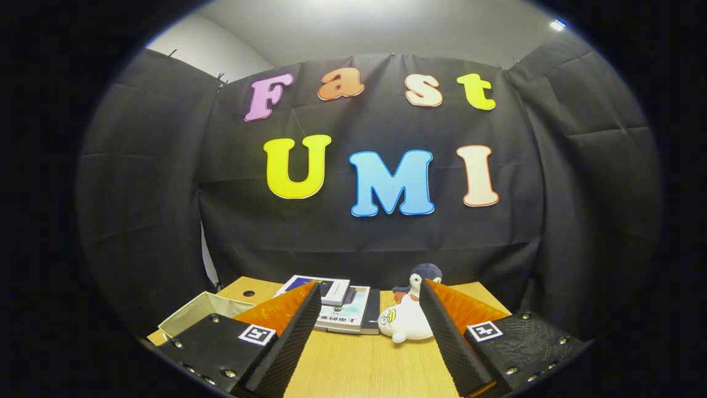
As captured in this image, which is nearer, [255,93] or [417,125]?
[417,125]

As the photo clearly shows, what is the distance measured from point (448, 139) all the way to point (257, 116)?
1.000 meters

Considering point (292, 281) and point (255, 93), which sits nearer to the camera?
point (292, 281)

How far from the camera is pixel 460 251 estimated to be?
0.773 metres

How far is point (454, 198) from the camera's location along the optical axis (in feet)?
2.614

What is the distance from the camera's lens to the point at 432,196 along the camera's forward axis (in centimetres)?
81.9

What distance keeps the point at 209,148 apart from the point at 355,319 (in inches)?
49.86

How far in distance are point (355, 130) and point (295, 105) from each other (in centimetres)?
37.1

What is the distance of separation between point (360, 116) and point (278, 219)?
67.6 cm

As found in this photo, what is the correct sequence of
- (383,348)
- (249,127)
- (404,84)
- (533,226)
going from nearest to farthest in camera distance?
(383,348) → (533,226) → (404,84) → (249,127)

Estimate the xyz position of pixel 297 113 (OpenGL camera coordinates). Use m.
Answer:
(-0.293, 0.496, -0.917)

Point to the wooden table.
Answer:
(364, 370)

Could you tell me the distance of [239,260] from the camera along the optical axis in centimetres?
94.1

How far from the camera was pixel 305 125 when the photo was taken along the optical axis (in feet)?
2.987

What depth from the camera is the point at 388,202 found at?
33.52 inches

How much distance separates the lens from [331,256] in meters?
0.886

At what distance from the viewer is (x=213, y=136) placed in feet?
3.200

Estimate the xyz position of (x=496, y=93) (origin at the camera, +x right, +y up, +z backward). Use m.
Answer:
(0.738, 0.665, -0.730)
